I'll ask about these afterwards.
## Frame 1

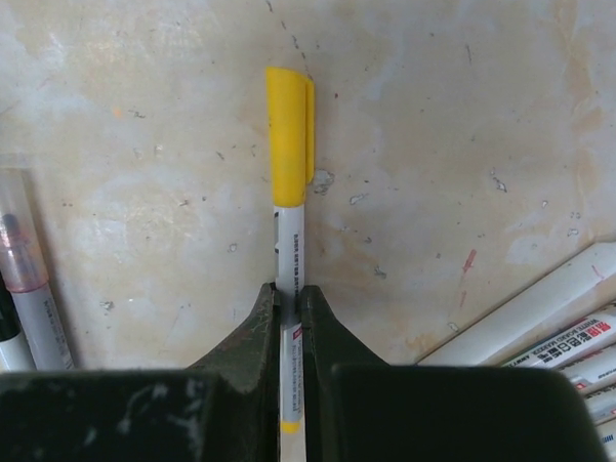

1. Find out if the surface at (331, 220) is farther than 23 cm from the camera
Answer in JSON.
{"result": false}
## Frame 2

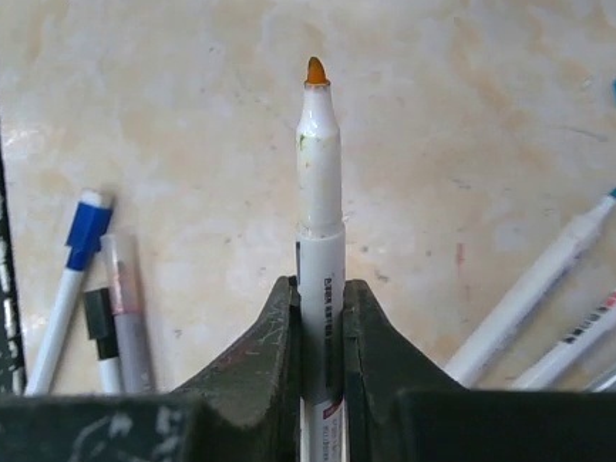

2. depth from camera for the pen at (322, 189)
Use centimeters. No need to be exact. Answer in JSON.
{"result_cm": 13}
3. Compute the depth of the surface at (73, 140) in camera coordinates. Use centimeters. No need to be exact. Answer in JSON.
{"result_cm": 30}
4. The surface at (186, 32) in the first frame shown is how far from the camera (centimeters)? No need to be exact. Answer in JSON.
{"result_cm": 12}
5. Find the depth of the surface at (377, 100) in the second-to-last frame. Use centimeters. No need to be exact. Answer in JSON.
{"result_cm": 13}
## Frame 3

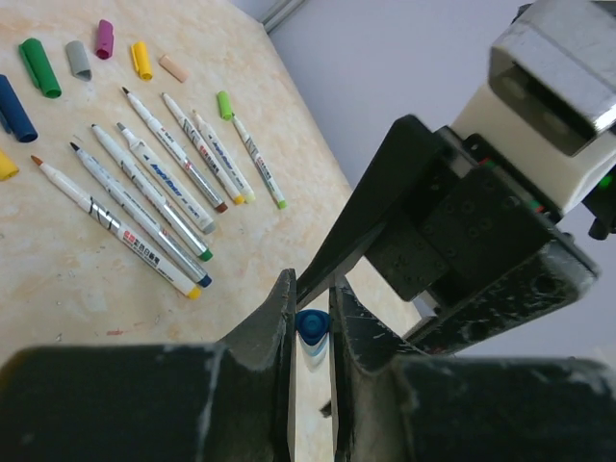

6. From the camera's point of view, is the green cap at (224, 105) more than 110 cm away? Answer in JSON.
{"result": false}
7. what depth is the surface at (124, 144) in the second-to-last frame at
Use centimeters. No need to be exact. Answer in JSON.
{"result_cm": 29}
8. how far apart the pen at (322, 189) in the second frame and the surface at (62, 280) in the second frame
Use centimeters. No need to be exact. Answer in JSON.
{"result_cm": 20}
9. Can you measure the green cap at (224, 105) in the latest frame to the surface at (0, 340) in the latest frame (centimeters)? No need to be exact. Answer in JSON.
{"result_cm": 34}
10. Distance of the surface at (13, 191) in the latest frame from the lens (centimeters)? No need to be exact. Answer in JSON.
{"result_cm": 21}
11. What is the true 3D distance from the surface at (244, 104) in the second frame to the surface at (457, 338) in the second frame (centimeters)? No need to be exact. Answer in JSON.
{"result_cm": 15}
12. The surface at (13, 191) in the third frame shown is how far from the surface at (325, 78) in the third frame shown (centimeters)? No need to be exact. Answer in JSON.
{"result_cm": 67}
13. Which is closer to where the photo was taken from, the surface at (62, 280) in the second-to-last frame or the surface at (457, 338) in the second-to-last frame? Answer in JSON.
{"result": "surface at (457, 338) in the second-to-last frame"}
